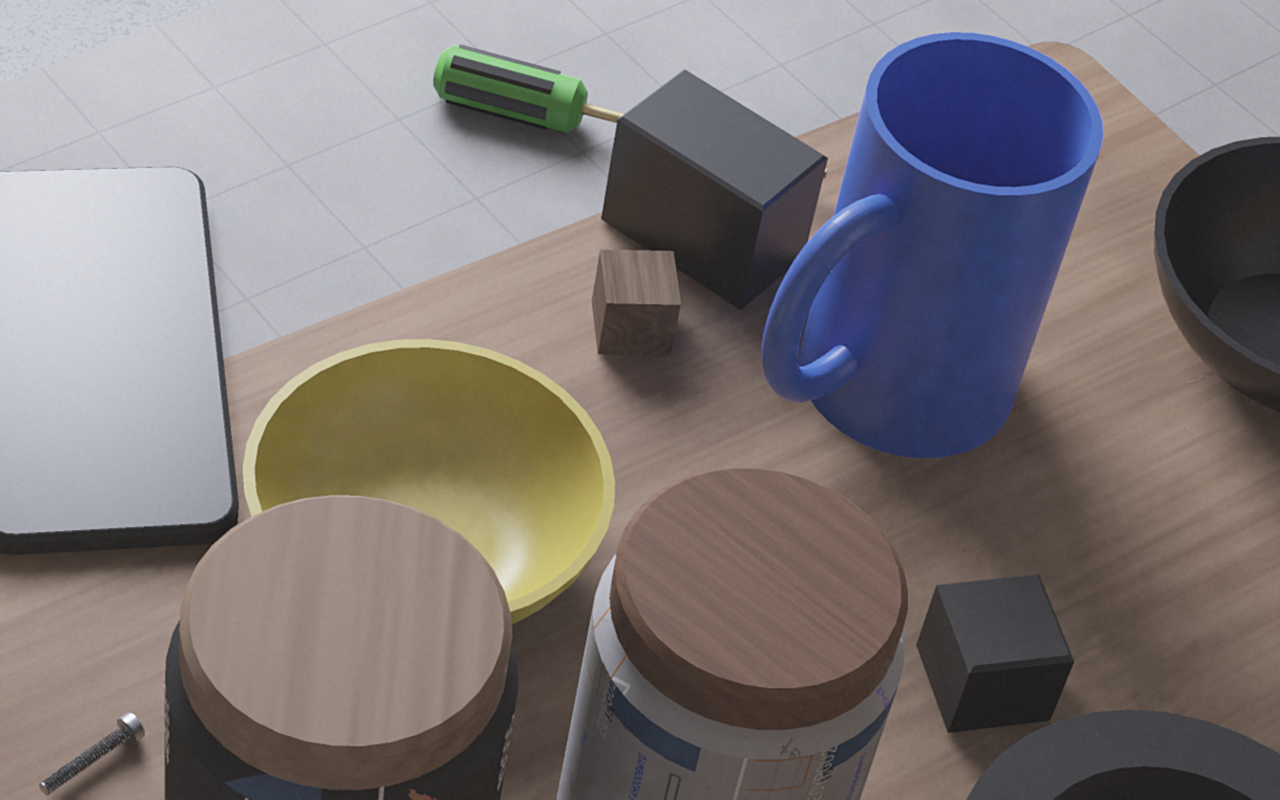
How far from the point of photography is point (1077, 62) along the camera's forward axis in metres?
0.927

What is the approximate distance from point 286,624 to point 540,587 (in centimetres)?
13.8

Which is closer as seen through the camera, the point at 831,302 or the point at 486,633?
the point at 486,633

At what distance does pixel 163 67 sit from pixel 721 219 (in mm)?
193

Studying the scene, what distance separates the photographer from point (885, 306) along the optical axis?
756 mm

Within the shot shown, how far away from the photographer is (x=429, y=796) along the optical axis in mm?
574

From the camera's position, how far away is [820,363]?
0.774 meters

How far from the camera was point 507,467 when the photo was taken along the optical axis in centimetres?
76.1

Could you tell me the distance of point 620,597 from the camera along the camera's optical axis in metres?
0.606

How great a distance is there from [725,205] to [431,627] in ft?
0.840

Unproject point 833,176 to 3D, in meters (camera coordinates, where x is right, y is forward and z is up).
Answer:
(0.062, 0.872, 0.072)

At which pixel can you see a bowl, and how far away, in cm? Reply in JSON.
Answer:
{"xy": [446, 454], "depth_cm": 76.4}

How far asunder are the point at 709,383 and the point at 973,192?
12.1cm

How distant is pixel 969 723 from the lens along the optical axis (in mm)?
726

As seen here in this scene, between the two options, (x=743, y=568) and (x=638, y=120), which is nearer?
(x=743, y=568)

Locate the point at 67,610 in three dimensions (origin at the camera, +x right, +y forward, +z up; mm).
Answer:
(-151, 719, -56)

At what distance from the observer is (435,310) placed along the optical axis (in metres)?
0.809

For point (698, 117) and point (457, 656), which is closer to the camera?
point (457, 656)
